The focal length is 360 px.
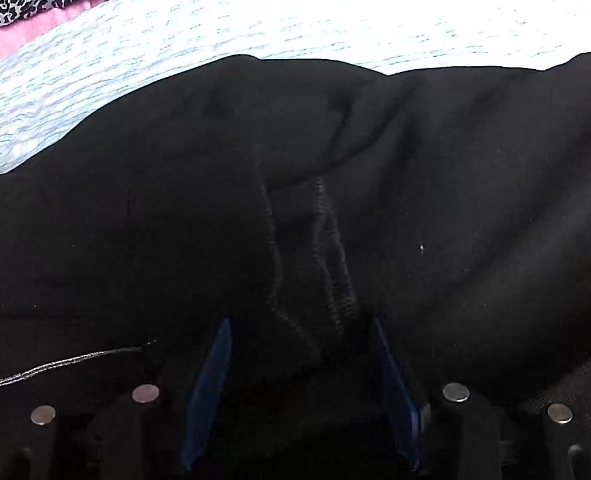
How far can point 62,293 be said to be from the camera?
143mm

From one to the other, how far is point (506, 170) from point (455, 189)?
0.024 metres

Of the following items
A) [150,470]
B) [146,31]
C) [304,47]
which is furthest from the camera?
[146,31]

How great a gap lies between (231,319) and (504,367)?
96mm

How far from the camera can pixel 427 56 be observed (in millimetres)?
226

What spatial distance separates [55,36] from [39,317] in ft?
1.689

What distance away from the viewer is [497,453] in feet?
0.169

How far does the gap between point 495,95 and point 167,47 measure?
0.321 meters

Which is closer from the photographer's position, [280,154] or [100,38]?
[280,154]

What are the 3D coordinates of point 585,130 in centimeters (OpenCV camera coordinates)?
(12.2, -4.5, 11.1)

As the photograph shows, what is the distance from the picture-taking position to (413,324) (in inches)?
4.53

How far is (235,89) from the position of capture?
193 mm

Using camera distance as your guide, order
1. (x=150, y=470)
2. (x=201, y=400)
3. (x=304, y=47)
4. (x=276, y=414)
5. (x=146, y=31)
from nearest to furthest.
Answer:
(x=150, y=470) < (x=201, y=400) < (x=276, y=414) < (x=304, y=47) < (x=146, y=31)

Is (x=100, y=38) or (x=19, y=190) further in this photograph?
(x=100, y=38)

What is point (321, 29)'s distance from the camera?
28.1 cm

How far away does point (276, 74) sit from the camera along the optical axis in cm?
19.3

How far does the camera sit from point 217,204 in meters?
0.143

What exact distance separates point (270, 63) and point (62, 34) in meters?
0.455

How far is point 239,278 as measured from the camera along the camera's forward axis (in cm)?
12.9

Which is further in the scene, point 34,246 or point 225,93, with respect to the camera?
point 225,93

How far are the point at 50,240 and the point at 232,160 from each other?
0.105m

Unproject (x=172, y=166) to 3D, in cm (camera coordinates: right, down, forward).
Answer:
(-5.8, -3.4, 16.1)

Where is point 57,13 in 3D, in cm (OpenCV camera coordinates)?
(-61.7, -58.0, 64.7)
